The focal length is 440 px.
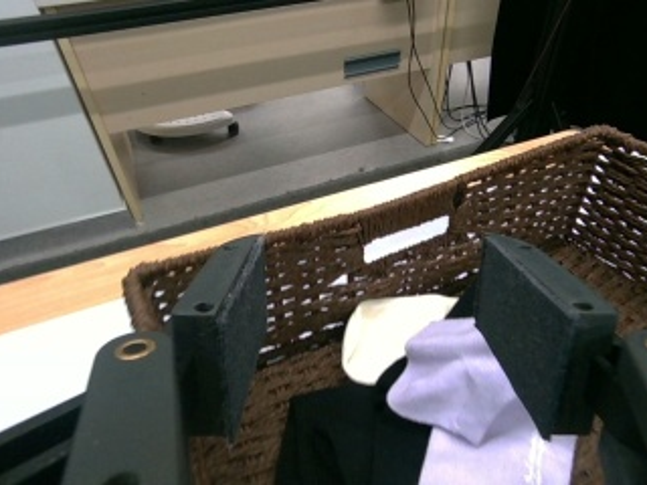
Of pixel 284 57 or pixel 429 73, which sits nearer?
pixel 284 57

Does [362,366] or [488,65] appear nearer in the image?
[362,366]

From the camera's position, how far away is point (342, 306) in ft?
1.070

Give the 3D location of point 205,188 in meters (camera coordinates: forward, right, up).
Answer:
(1.632, -0.440, 0.199)

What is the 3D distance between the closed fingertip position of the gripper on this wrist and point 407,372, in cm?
19.1

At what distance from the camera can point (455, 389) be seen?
0.846ft

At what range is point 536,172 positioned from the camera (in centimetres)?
34.6

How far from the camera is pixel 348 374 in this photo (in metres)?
0.302

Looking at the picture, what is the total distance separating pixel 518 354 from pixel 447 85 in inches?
71.25

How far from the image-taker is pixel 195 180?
1.674m

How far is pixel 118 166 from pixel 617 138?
1349 mm

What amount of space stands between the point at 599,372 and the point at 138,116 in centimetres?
143.3

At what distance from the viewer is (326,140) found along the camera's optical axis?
185.9cm

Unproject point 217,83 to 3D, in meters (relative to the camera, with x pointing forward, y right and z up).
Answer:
(1.339, -0.325, 0.487)

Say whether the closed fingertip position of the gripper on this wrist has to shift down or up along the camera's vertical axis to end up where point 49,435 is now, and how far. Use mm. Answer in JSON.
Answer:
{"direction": "down", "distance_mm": 20}

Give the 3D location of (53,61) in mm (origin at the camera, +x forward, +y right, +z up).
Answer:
(1128, -700, 470)

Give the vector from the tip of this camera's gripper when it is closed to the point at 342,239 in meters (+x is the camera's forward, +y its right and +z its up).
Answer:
(0.185, 0.002, 0.008)

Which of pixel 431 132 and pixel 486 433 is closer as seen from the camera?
pixel 486 433

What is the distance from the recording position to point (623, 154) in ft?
1.114

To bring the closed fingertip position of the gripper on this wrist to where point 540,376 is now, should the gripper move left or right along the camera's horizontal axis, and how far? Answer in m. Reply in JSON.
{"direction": "right", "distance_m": 0.028}

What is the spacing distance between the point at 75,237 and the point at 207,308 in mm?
1544

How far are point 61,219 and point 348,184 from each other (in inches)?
37.76

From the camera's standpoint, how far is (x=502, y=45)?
1479 millimetres

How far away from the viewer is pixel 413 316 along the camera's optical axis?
33.5 centimetres

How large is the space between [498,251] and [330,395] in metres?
0.226

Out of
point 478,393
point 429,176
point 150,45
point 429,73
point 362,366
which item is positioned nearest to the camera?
point 478,393

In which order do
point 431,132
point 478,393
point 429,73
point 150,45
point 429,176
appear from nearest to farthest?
point 478,393 < point 429,176 < point 150,45 < point 429,73 < point 431,132
